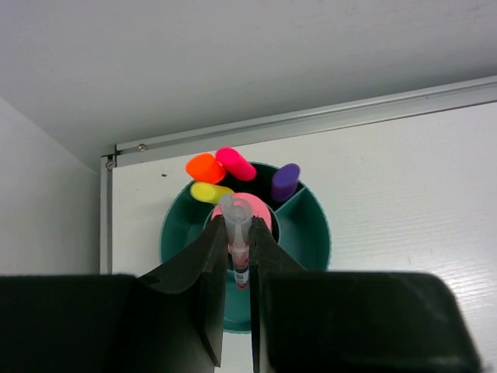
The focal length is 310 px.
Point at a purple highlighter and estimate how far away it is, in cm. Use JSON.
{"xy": [285, 179], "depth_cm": 24.0}
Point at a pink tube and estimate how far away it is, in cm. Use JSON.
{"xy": [228, 157], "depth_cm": 25.6}
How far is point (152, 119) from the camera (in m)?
0.43
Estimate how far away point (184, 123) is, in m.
0.45
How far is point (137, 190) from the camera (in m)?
0.39
